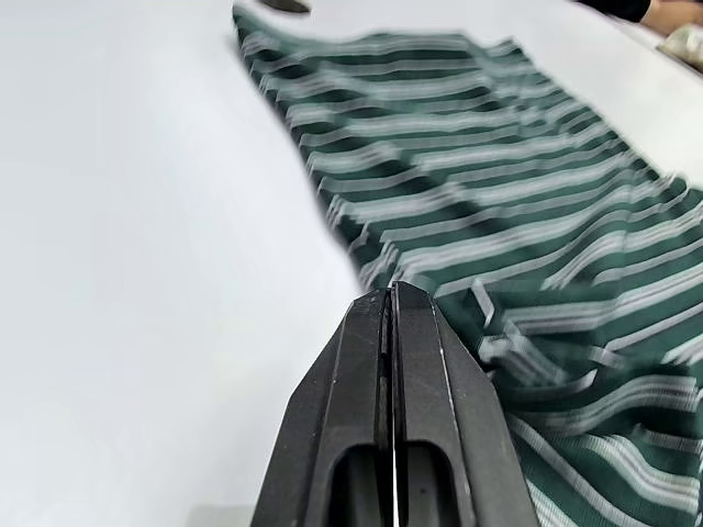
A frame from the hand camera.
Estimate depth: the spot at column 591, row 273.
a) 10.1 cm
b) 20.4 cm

b

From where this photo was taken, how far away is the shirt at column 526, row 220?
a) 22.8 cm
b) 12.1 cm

a

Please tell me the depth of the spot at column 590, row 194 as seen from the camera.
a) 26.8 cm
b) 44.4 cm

a

